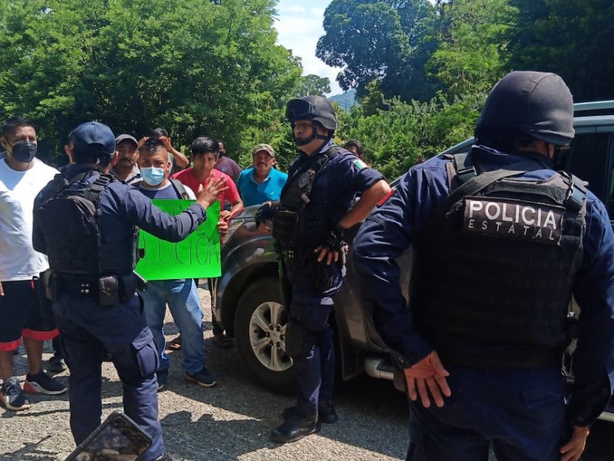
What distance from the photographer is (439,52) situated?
70.5 ft

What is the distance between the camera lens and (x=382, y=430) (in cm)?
345

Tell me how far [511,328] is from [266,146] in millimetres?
4122

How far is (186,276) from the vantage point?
13.0 feet

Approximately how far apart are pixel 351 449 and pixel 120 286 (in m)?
1.60

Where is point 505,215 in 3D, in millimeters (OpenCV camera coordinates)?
(551, -42, 1554)

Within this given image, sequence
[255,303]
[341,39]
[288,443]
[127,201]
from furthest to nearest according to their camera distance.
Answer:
[341,39]
[255,303]
[288,443]
[127,201]

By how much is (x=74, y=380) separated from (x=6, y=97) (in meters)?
17.6

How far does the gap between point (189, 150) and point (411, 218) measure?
1588cm

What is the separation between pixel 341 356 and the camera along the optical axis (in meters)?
3.61

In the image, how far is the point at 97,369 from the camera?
113 inches

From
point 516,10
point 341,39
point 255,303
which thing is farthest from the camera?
point 341,39

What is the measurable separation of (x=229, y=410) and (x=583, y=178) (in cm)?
262

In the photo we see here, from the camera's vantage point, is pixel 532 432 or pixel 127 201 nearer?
pixel 532 432

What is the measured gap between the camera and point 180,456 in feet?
10.3

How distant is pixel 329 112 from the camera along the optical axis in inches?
130

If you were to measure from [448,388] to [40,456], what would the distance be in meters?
2.53

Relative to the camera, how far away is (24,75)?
17.5 meters

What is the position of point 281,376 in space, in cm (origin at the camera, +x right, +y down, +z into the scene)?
(-18, 101, 387)

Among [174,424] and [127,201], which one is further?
[174,424]

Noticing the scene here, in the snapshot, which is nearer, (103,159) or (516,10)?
(103,159)

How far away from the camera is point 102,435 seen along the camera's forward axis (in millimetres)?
1532

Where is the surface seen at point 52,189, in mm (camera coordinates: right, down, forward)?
(-1281, -207, 2816)
